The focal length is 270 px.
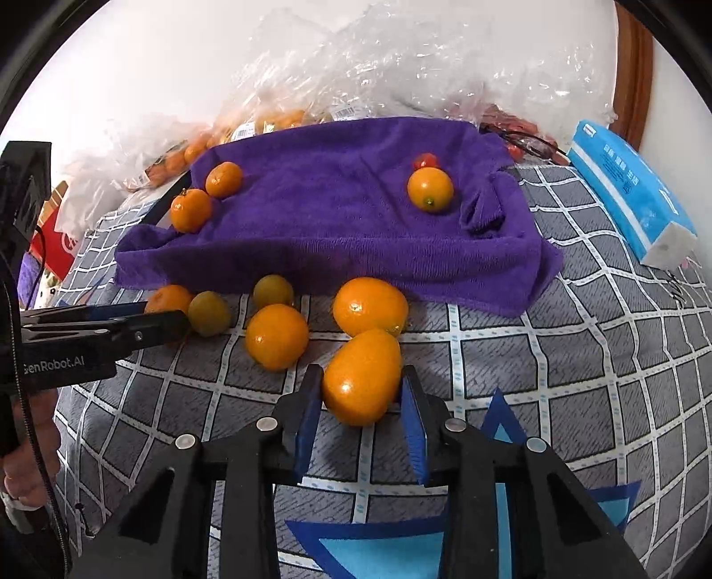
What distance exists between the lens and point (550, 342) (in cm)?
11.7

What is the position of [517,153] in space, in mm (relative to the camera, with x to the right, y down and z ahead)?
(173, -164, 234)

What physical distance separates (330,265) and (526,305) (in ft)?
0.355

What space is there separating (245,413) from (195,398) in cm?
3.7

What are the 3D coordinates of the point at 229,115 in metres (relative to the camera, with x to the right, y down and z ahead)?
(-0.211, -0.300, 0.328)

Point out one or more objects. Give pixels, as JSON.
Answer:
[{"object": "blue tissue pack", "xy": [632, 196]}]

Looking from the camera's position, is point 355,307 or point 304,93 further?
point 304,93

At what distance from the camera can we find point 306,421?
7.9 cm

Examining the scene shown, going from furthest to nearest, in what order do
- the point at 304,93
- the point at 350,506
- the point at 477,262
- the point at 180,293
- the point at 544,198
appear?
the point at 304,93 > the point at 544,198 > the point at 180,293 > the point at 477,262 > the point at 350,506

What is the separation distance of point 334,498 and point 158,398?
12.3 centimetres

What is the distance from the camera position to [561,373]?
0.105m

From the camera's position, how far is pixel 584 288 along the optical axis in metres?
0.134

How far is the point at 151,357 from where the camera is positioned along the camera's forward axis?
149 mm

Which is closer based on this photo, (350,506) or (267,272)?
(350,506)

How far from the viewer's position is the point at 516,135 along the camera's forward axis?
0.233 metres

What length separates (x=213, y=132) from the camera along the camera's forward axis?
14.47 inches

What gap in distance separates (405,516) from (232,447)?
0.246 ft

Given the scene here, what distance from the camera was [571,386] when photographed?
100 mm
